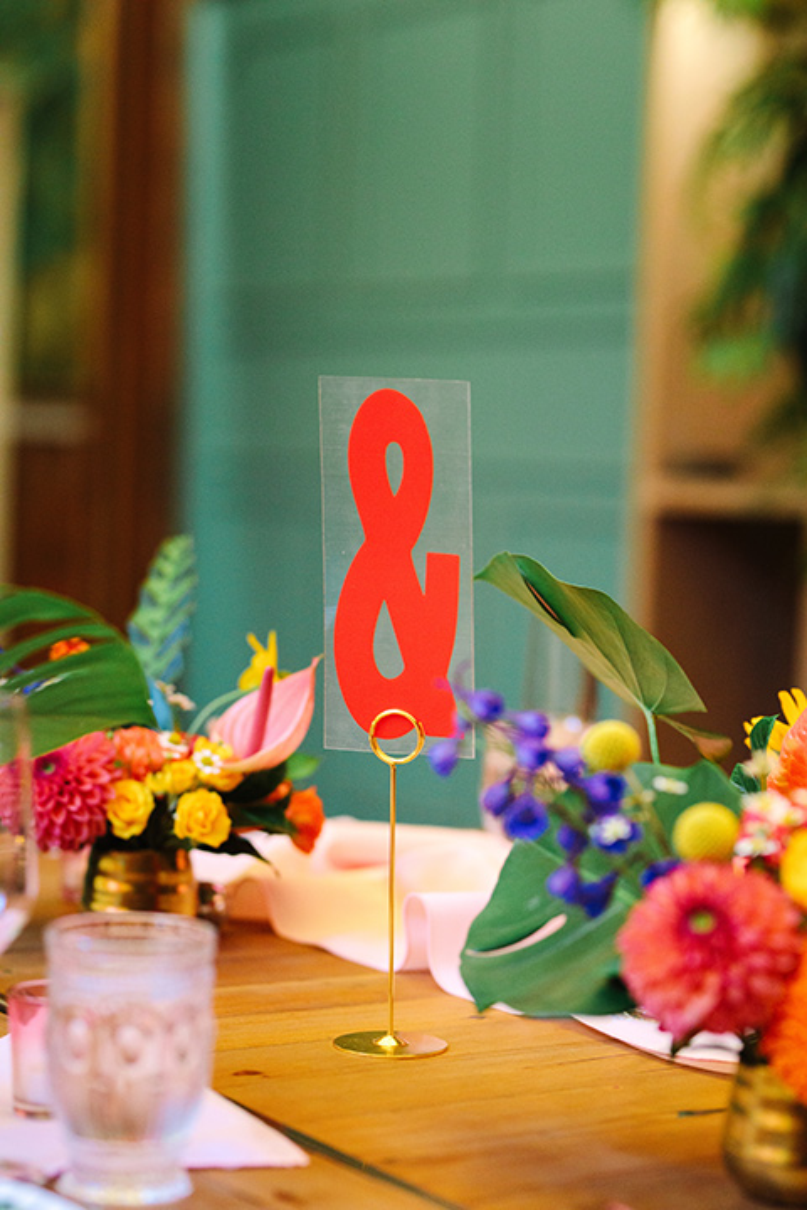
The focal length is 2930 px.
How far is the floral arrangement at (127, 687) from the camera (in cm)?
186.4
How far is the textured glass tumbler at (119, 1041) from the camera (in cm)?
137.6
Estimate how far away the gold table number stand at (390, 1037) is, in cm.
165.7
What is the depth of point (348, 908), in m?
2.009
